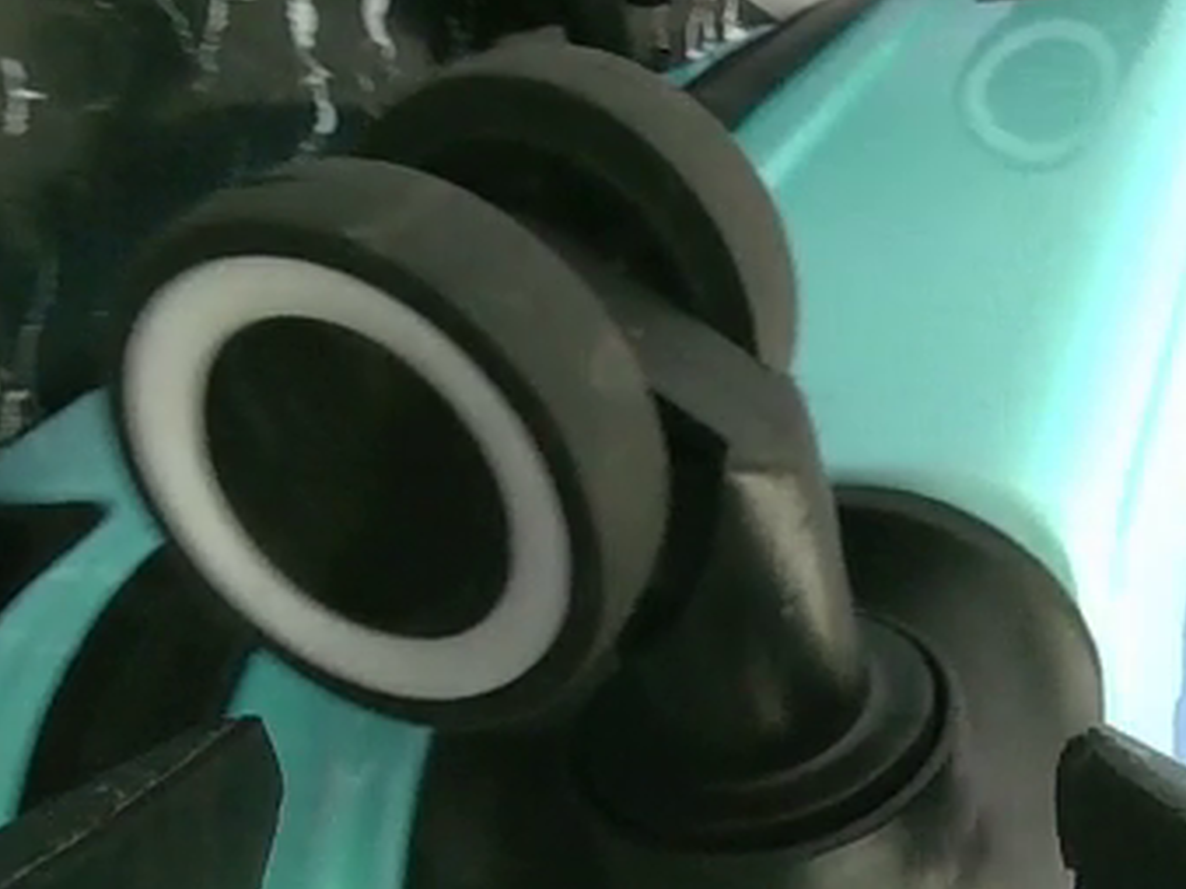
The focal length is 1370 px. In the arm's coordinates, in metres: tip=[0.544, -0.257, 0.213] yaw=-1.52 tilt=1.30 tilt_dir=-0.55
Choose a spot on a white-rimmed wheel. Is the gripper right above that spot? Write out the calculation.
White-rimmed wheel: at (407, 467)
Spot straight below the gripper: (655, 742)
Error right in the picture ≈ -0.040 m
Error up in the picture ≈ 0.026 m
Picture right, in the arm's axes = (cos(yaw), sin(yaw)) = (cos(-1.52), sin(-1.52)) = (0.051, -0.999)
Picture up, in the arm's axes = (-sin(yaw), cos(yaw)) = (0.999, 0.051)
Move = error right × picture right + error up × picture up = -0.040 × (0.051, -0.999) + 0.026 × (0.999, 0.051) = (0.024, 0.041) m
New position = tip + move = (0.544, -0.257) + (0.024, 0.041) = (0.568, -0.216) m
Length of the move = √(0.024² + 0.041²) = 0.048 m
Lined up (within 0.02 m)? 0.048 ≥ 0.02, so no
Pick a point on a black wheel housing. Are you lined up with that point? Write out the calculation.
Black wheel housing: at (774, 873)
Spot straight below the gripper: (655, 742)
Error right in the picture ≈ -0.004 m
Error up in the picture ≈ -0.012 m
Picture right, in the arm's axes = (cos(yaw), sin(yaw)) = (cos(-1.52), sin(-1.52)) = (0.051, -0.999)
Picture up, in the arm's axes = (-sin(yaw), cos(yaw)) = (0.999, 0.051)
Move = error right × picture right + error up × picture up = -0.004 × (0.051, -0.999) + (-0.012) × (0.999, 0.051) = (-0.012, 0.003) m
New position = tip + move = (0.544, -0.257) + (-0.012, 0.003) = (0.532, -0.254) m
Length of the move = √((-0.012)² + 0.003²) = 0.012 m
Lined up (within 0.02 m)? 0.012 < 0.02, so yes
